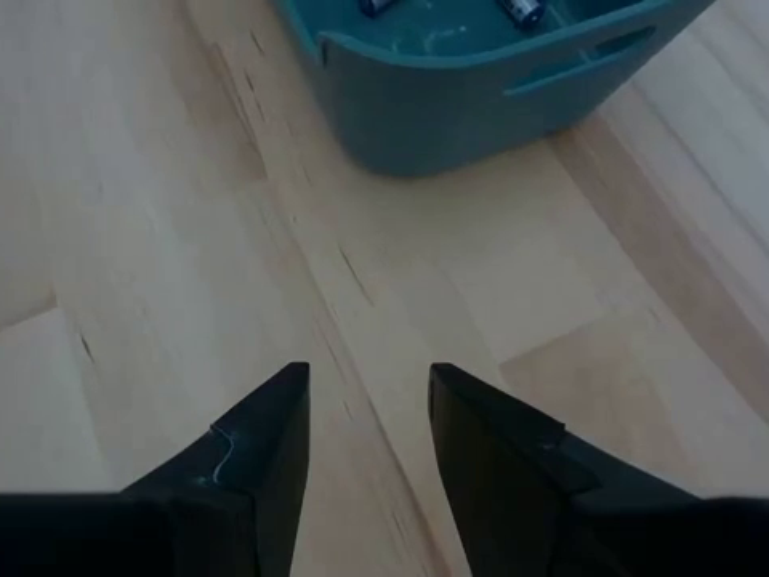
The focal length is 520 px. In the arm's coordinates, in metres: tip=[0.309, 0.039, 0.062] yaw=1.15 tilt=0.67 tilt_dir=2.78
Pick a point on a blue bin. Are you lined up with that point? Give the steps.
Blue bin: at (442, 85)
Where the gripper would land if lowered vertically: (358, 411)
Offset right in the picture ≈ 0.022 m
Offset up in the picture ≈ 0.079 m
Picture right, in the arm's axes = (cos(yaw), sin(yaw)) = (cos(1.15), sin(1.15)) = (0.408, 0.913)
Picture up, in the arm's axes = (-sin(yaw), cos(yaw)) = (-0.913, 0.408)
Move = offset right × picture right + offset up × picture up = 0.022 × (0.408, 0.913) + 0.079 × (-0.913, 0.408) = (-0.063, 0.052) m
Goal = tip + move = (0.309, 0.039) + (-0.063, 0.052) = (0.246, 0.091) m
Distance to move = √((-0.063)² + 0.052²) = 0.082 m
Lined up (within 0.02 m)? 0.082 ≥ 0.02, so no
